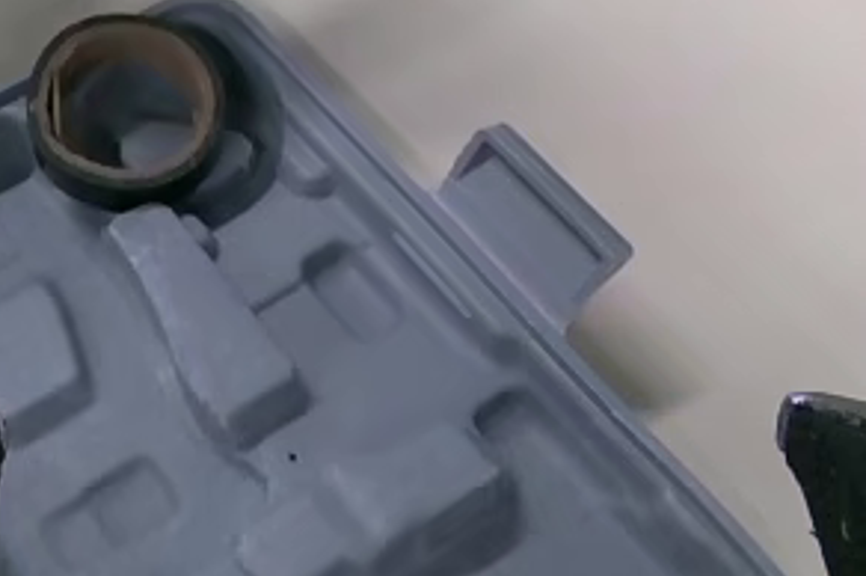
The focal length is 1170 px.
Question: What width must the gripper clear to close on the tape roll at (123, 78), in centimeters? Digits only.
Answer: 4.2

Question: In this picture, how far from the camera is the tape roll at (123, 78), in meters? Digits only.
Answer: 0.263

